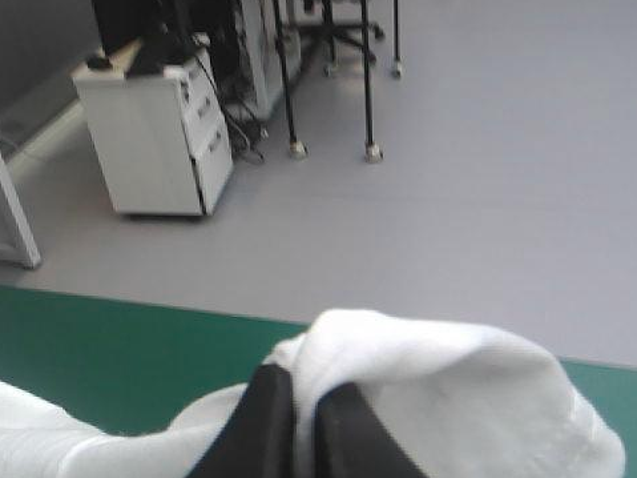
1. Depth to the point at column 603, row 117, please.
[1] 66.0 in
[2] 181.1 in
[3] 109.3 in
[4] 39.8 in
[3] 109.3 in
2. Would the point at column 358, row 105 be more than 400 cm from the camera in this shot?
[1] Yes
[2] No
[2] No
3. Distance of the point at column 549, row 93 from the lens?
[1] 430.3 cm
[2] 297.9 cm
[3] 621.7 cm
[2] 297.9 cm
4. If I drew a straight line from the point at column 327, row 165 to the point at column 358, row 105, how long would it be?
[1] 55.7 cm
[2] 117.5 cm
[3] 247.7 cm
[1] 55.7 cm
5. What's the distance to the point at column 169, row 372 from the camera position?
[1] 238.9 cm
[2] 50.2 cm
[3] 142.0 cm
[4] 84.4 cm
[4] 84.4 cm
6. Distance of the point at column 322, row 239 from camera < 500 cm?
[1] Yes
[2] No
[1] Yes
